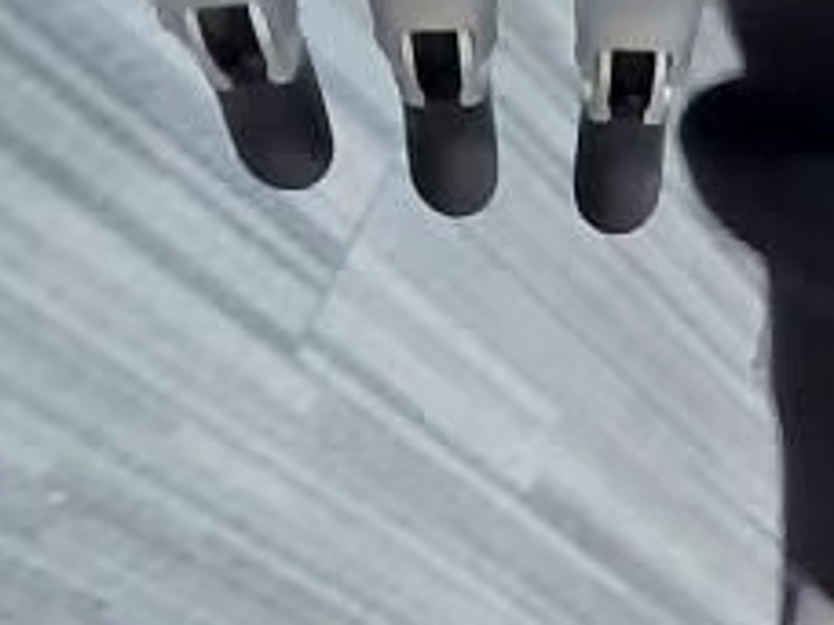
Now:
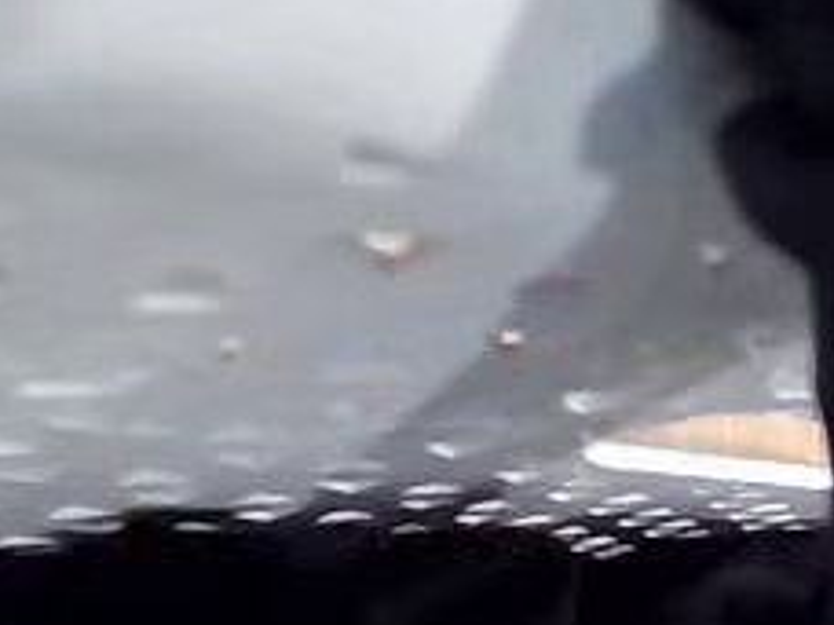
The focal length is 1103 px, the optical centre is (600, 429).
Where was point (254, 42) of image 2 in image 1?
out of view
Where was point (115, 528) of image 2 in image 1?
out of view
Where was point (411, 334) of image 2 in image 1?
out of view
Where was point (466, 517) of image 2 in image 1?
out of view
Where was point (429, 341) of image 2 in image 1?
out of view
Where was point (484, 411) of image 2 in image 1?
out of view
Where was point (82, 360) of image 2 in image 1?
out of view
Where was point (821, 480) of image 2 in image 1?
out of view
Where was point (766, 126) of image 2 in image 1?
on the gripper
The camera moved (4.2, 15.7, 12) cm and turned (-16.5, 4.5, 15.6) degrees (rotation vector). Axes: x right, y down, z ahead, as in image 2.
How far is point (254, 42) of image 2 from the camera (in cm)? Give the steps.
In image 1: out of view, so can't triangulate
Depth by eye ≈ 5.2 cm
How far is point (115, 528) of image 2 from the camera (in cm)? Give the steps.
In image 1: out of view, so can't triangulate
Depth by eye ≈ 15.4 cm
